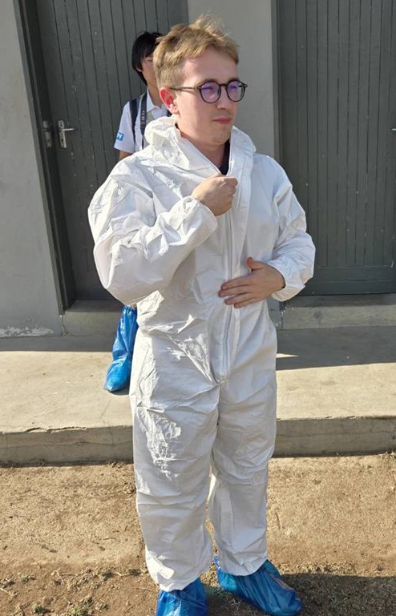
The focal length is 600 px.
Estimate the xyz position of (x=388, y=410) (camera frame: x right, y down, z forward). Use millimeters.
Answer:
(1027, 554, 3234)

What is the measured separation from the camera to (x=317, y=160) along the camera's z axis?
4.39 meters

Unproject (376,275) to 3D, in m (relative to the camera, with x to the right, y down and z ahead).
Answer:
(1.37, -0.25, 4.62)

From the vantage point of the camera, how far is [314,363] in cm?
386

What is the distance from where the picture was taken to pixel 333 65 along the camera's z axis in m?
4.18

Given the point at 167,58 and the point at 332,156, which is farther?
the point at 332,156

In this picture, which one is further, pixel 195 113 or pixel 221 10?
pixel 221 10

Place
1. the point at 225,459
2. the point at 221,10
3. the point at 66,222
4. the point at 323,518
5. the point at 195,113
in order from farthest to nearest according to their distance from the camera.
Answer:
the point at 66,222 → the point at 221,10 → the point at 323,518 → the point at 225,459 → the point at 195,113

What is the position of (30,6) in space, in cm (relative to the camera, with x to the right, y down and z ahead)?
(-112, -202, 403)

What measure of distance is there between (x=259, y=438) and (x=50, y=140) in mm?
3067

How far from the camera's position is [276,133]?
4059 millimetres

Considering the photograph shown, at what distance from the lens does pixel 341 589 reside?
2306 millimetres

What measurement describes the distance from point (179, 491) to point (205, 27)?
4.68 ft

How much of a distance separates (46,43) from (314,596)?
383cm

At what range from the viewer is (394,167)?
14.4 ft

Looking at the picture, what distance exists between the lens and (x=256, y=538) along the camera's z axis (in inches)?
86.0

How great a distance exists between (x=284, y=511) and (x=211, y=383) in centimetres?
123

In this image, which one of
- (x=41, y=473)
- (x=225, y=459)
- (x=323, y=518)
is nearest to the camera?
(x=225, y=459)

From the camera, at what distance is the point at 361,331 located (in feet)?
14.1

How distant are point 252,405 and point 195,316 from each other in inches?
15.6

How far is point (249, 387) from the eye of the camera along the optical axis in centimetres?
196

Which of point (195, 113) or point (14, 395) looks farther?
point (14, 395)

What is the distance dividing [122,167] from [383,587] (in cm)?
185
